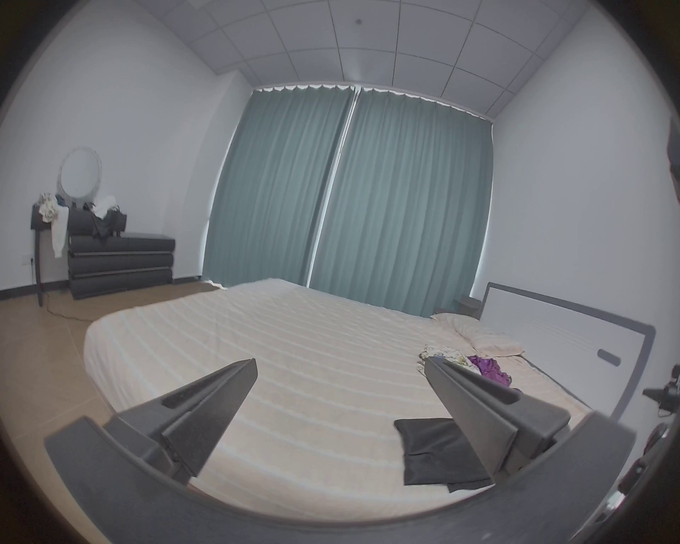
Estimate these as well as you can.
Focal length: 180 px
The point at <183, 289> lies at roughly 1.81m from the camera.
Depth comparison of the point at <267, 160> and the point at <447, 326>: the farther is the point at <267, 160>.
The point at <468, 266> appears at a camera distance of 1.76m.
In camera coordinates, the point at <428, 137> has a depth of 1.67m.
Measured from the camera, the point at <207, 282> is 2.21m away.
